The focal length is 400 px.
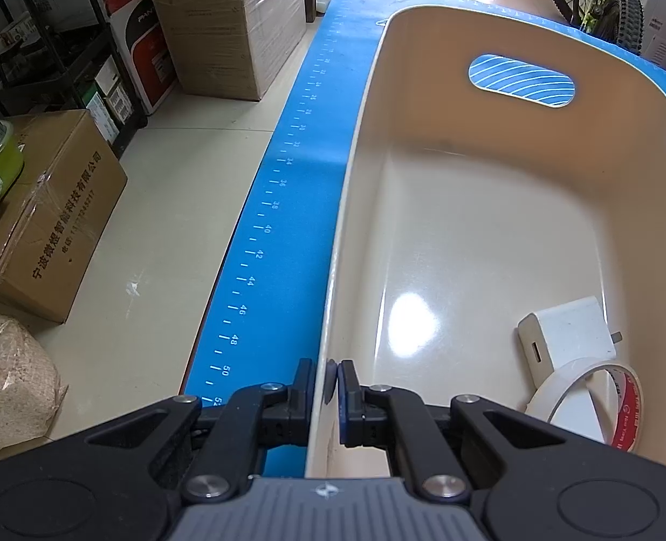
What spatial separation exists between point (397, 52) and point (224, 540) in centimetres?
24.3

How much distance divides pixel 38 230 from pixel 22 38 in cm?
47.9

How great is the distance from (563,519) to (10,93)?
42.15 inches

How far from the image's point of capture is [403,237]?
0.852 ft

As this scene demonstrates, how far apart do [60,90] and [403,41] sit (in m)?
0.793

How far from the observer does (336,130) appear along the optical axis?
0.309 meters

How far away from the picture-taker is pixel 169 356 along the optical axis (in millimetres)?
683

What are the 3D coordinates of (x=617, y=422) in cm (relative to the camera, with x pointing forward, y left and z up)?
(18.7, -17.3, -9.2)

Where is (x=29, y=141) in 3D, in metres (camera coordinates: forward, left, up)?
(0.640, 0.639, 0.276)

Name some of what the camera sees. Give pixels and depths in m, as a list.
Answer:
- cream plastic bin [462,201]: 0.273 m
- black rack [53,45]: 0.575 m
- blue mat [295,136]: 0.306 m
- white charger block [570,336]: 0.201 m

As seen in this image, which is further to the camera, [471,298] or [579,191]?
[579,191]

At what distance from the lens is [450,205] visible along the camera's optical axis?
271 millimetres

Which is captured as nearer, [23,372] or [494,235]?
[494,235]

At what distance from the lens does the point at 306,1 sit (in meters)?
1.076

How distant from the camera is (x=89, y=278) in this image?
749 millimetres

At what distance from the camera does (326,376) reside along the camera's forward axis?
0.368ft

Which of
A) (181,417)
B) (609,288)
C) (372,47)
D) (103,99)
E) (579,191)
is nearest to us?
(181,417)

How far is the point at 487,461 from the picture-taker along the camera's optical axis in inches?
2.63
